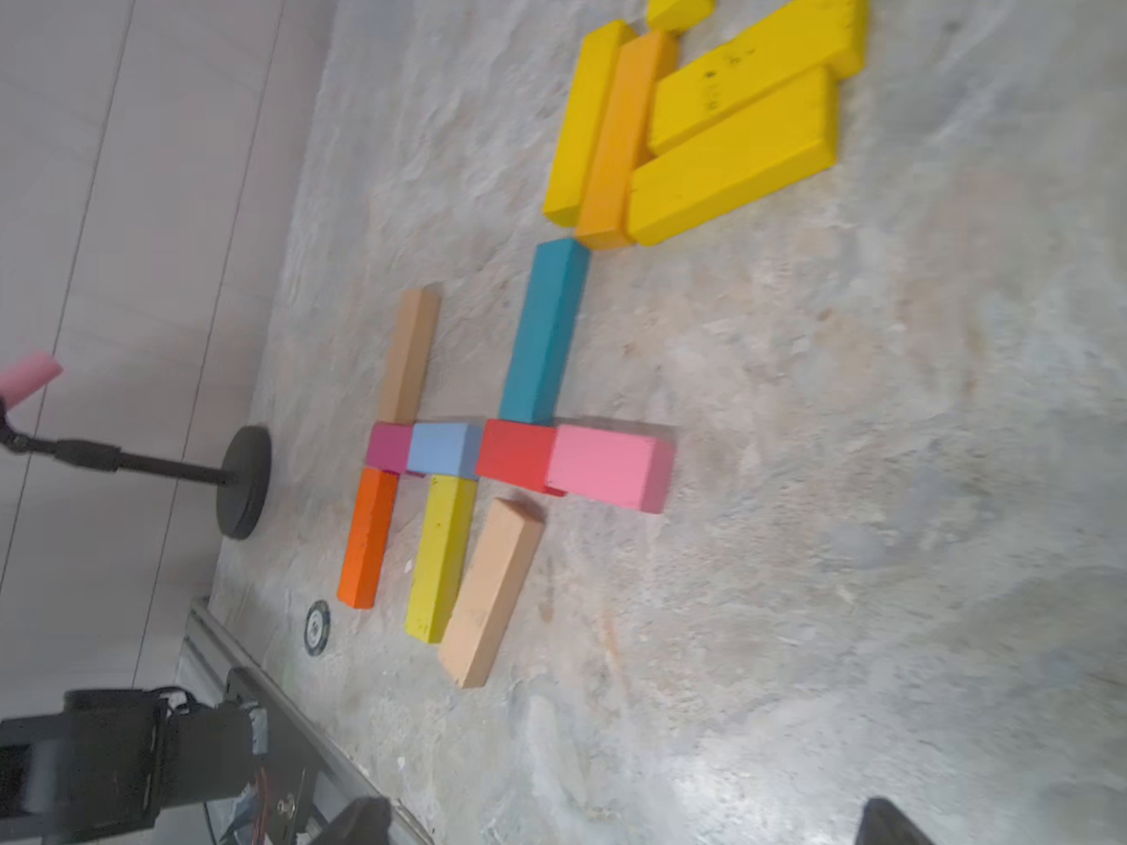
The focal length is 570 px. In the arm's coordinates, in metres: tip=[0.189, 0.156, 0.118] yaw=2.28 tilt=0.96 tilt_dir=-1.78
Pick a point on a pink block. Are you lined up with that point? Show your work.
Pink block: pixel (609, 467)
Where the gripper would land if lowered straight down: (857, 742)
Error right in the image ≈ -0.090 m
Error up in the image ≈ 0.097 m
Image right, in the arm's axes = (cos(yaw), sin(yaw)) = (cos(2.28), sin(2.28)) = (-0.651, 0.759)
Image up, in the arm's axes = (-sin(yaw), cos(yaw)) = (-0.759, -0.651)
Move = error right · image right + error up · image up = -0.090 · (-0.651, 0.759) + 0.097 · (-0.759, -0.651) = (-0.015, -0.131) m
Target = tip + move = (0.189, 0.156) + (-0.015, -0.131) = (0.174, 0.025) m
Distance to move = √((-0.015)² + (-0.131)²) = 0.132 m
Lined up (within 0.02 m)? 0.132 ≥ 0.02, so no
